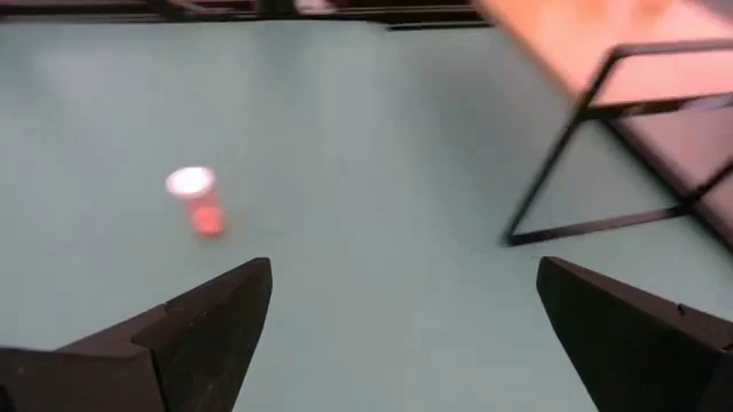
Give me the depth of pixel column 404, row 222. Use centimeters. Pixel column 404, row 222 sits about 33.1 centimeters away.
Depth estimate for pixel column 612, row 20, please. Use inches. Its depth is about 11.6 inches.
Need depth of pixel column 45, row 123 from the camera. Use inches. 14.6 inches, roughly.
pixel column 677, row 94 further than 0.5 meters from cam No.
